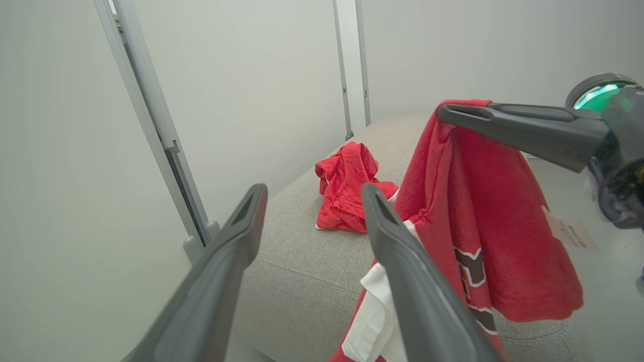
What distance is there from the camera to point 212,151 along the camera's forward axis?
2.374ft

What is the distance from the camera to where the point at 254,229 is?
8.7 centimetres

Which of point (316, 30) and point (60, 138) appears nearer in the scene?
point (60, 138)

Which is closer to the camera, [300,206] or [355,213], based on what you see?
[355,213]

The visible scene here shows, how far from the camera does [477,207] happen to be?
18.2 centimetres

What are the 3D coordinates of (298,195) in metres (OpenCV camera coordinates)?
(-0.051, 0.049, 0.543)

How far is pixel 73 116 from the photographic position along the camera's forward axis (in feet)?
1.480

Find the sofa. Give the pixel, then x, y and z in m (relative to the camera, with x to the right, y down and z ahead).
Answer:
(302, 261), at (-0.030, 0.135, 0.375)

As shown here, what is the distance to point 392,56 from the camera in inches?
44.83

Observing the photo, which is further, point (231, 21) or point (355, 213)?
point (231, 21)

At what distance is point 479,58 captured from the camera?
0.981 m

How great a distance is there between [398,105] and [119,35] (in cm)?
108.8

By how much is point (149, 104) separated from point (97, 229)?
29.9cm

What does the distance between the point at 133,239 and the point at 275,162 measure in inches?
20.83

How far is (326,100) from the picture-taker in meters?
1.265

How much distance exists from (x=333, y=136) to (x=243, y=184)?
65.6 centimetres

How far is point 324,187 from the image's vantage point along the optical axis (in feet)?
1.448

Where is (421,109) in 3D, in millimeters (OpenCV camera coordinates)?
(469, -302, 1152)
